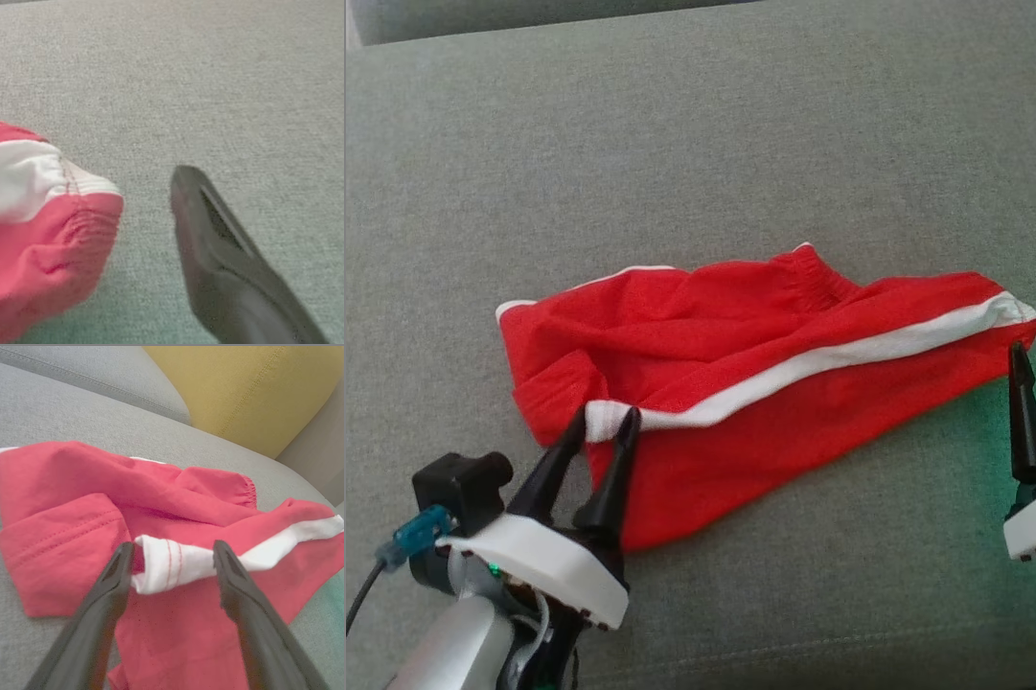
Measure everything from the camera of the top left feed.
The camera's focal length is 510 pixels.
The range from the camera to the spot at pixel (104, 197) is 5.5 in.
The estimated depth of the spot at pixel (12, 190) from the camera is 5.4 in.
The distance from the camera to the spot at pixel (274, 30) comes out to 13.0 in.
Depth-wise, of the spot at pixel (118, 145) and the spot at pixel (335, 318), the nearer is the spot at pixel (335, 318).
